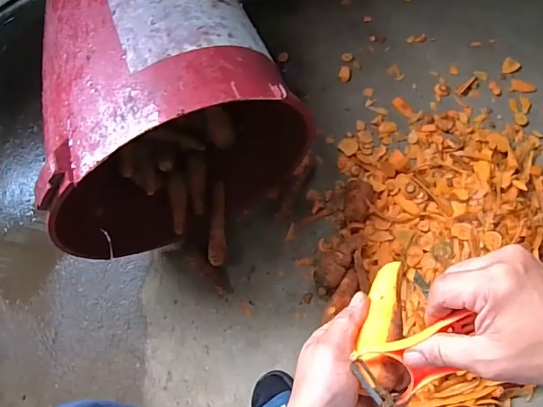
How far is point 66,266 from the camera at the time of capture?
982 mm

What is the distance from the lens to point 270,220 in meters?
0.874

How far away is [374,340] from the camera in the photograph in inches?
12.72

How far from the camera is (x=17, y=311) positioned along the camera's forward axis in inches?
39.06

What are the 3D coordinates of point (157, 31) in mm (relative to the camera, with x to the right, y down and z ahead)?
(-169, -242, 595)

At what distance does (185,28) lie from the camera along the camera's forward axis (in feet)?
1.974

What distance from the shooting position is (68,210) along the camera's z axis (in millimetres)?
837

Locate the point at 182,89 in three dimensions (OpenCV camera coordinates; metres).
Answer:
(-0.115, -0.143, 0.551)

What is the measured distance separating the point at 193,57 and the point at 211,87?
2.36 inches

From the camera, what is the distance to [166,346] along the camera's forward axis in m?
0.868

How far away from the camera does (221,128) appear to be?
870mm

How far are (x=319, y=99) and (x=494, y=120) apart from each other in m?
0.355

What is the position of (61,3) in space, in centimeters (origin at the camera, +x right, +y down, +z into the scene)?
(-38.9, -36.0, 69.2)

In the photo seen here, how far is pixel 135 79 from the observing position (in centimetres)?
56.5
